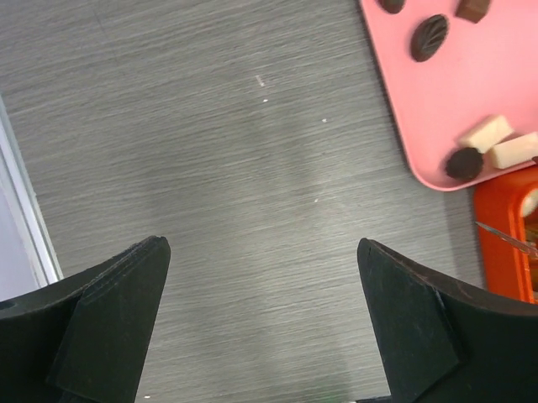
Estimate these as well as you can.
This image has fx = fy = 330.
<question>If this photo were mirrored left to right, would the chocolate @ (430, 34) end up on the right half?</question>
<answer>No.</answer>
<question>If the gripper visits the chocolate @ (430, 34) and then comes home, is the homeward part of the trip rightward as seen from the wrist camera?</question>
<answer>No.</answer>
